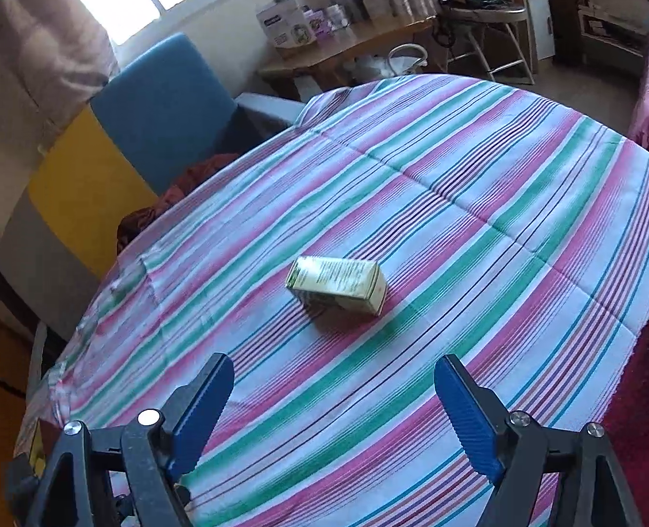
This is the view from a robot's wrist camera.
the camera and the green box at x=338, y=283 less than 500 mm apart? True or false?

true

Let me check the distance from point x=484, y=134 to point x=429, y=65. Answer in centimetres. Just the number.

77.7

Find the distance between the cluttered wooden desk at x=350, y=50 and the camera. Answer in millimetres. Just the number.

655

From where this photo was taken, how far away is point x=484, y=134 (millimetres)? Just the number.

281

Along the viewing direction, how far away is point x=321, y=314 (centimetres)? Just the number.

23.7

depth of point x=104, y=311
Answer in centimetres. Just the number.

37.9

